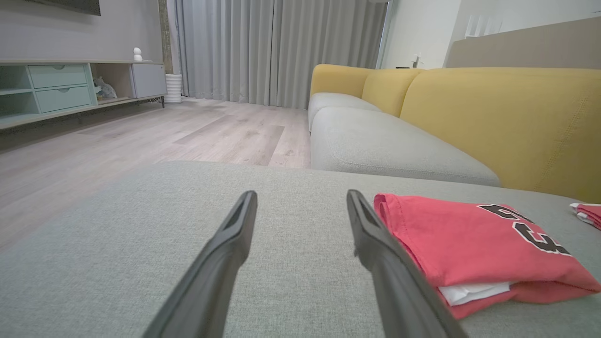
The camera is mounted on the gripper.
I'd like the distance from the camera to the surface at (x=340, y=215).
Approx. 31.4 centimeters.
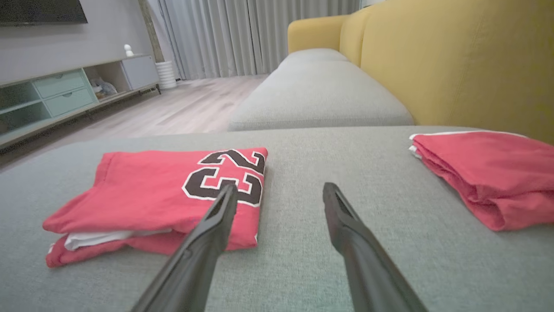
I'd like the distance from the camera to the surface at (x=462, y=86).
Approx. 45.7 centimeters.
